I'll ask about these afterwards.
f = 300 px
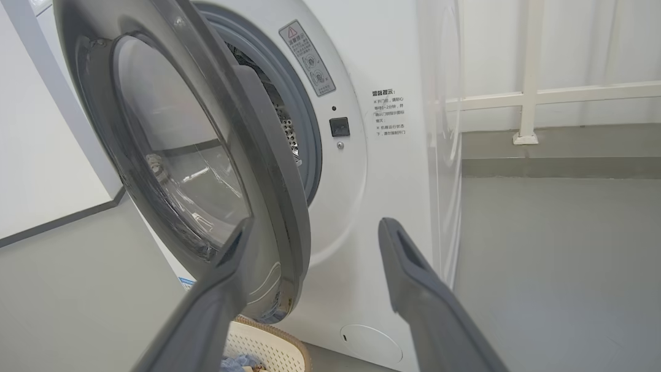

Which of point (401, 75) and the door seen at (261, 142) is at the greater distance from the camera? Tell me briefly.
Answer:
Point (401, 75).
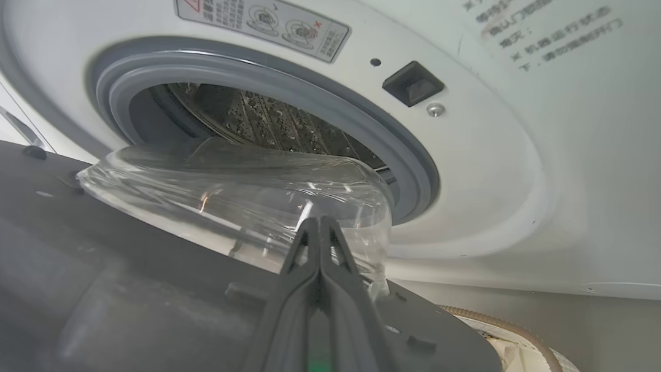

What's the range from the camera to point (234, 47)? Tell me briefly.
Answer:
16.3 cm.
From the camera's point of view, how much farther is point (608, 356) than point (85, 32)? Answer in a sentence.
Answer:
Point (608, 356) is farther by 20.2 cm.
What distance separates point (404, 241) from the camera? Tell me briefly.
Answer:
39.8 cm from the camera.
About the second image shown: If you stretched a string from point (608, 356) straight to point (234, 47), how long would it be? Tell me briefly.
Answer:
About 53.0 cm.
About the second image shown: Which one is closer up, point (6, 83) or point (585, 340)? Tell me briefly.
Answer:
Point (6, 83).
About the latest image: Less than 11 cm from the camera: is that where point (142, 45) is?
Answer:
No
